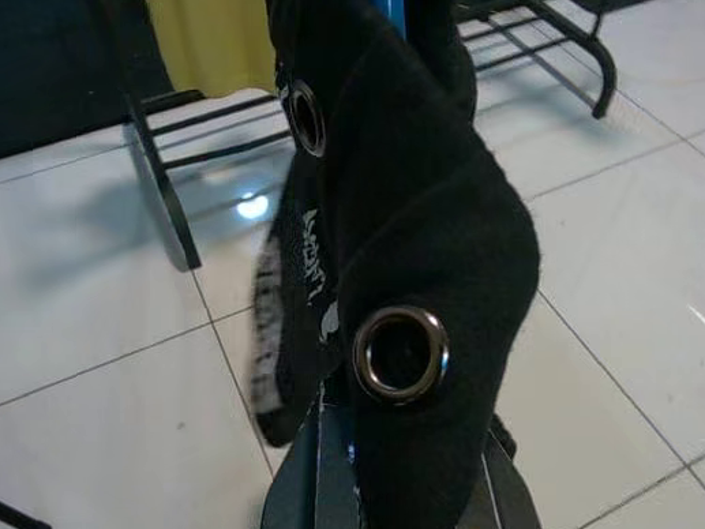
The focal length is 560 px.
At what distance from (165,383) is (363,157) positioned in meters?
0.818

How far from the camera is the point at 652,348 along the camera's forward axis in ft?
2.761

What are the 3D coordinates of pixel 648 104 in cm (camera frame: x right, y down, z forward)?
(62.9, -34.1, 118.6)

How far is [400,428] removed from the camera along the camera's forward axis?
0.066 m

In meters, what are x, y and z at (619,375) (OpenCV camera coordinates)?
(0.397, 0.166, 0.815)

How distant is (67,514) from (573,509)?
66.9 centimetres

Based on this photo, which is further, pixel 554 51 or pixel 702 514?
pixel 554 51

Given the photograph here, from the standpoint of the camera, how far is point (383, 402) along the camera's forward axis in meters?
0.067

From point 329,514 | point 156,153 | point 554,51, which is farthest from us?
point 554,51

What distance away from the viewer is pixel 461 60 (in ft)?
0.338

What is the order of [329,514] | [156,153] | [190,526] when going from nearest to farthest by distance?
[329,514] < [190,526] < [156,153]

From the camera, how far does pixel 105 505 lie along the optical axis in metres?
0.713

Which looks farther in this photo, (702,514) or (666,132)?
(666,132)

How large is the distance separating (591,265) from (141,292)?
2.504ft

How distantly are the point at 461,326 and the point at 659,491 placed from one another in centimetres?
81.9

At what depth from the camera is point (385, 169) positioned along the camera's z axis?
76 millimetres

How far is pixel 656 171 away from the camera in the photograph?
1.067 metres

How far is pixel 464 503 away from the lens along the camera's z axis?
0.066m

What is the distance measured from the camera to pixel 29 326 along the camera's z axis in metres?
0.872

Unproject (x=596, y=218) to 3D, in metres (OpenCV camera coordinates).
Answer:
(0.438, -0.082, 0.998)

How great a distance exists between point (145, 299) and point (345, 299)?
0.899 m

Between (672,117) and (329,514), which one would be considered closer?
(329,514)

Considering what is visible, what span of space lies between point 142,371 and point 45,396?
5.74 inches
